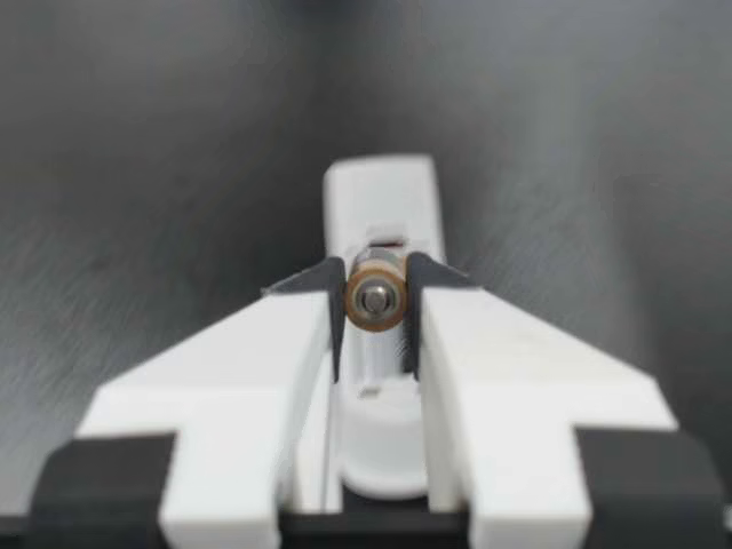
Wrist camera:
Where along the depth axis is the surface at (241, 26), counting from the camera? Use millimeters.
399
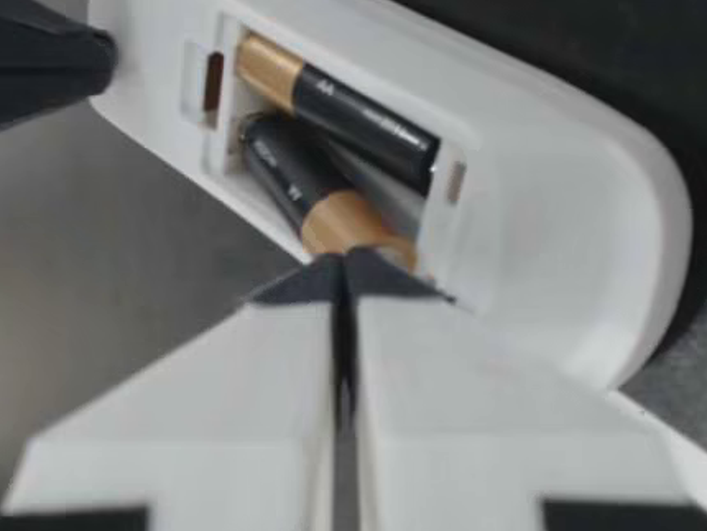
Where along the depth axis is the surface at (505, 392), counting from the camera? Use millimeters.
76
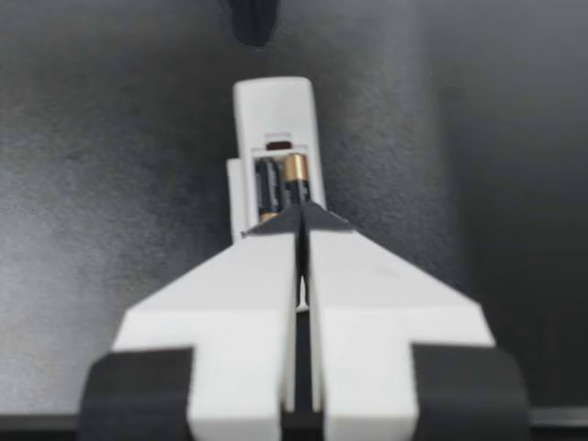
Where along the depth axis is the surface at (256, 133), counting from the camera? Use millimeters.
334
